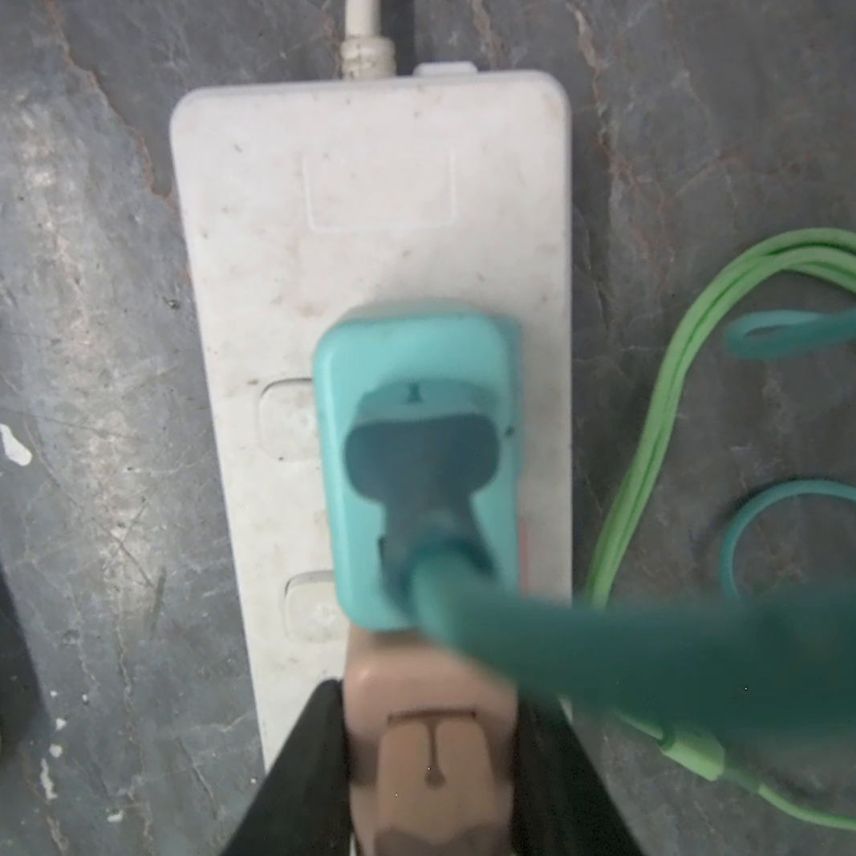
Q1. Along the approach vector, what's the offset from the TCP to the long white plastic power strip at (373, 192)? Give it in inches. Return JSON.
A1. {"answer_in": 1.9}

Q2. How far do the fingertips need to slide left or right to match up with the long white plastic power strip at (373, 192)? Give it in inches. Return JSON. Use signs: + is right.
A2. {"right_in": -0.3}

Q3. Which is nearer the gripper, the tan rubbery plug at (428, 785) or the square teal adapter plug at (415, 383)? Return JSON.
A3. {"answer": "tan rubbery plug"}

